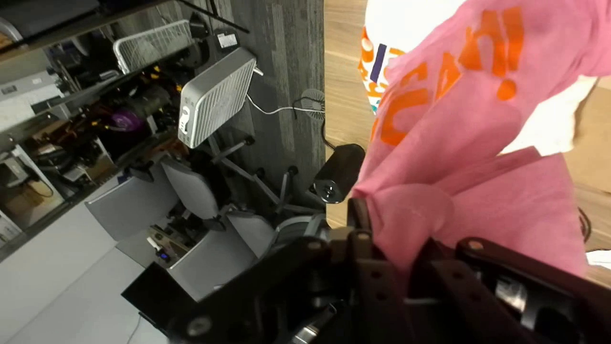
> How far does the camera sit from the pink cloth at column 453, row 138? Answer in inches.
6.4 in
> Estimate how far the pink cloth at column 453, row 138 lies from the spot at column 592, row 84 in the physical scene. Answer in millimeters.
361 mm
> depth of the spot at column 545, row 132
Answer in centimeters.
45.0 cm
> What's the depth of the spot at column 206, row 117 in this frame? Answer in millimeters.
2038 mm
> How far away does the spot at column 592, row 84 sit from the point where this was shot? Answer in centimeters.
39.9 cm
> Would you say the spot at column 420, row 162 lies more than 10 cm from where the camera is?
yes
